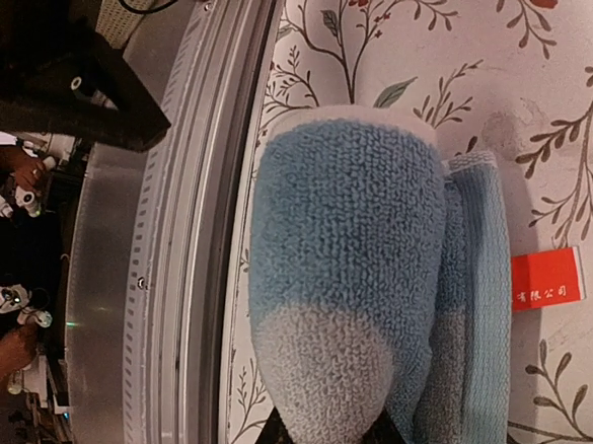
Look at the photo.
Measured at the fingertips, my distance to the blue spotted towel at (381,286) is 49 mm.
